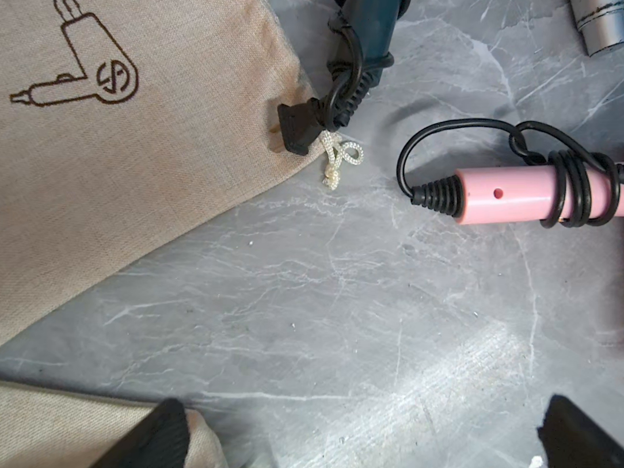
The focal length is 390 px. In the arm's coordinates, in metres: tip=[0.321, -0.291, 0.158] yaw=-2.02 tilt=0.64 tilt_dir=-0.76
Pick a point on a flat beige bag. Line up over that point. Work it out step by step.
Flat beige bag: pixel (6, 99)
Where the gripper would land: (314, 323)
Offset right in the picture ≈ -0.165 m
Offset up in the picture ≈ 0.115 m
Picture right, in the arm's axes = (cos(yaw), sin(yaw)) = (cos(-2.02), sin(-2.02)) = (-0.434, -0.901)
Picture up, in the arm's axes = (-sin(yaw), cos(yaw)) = (0.901, -0.434)
Move = offset right × picture right + offset up × picture up = -0.165 × (-0.434, -0.901) + 0.115 × (0.901, -0.434) = (0.175, 0.099) m
New position = tip + move = (0.321, -0.291) + (0.175, 0.099) = (0.496, -0.192) m
Distance to move = √(0.175² + 0.099²) = 0.201 m
Lined up already (within 0.02 m)? 0.201 ≥ 0.02, so no
